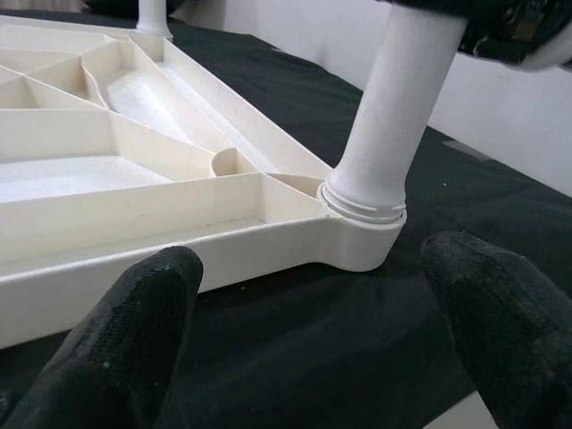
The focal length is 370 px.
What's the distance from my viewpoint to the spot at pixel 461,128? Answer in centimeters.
56.6 cm
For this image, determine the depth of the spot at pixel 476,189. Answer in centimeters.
42.6 cm
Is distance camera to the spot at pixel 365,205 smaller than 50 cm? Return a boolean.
true
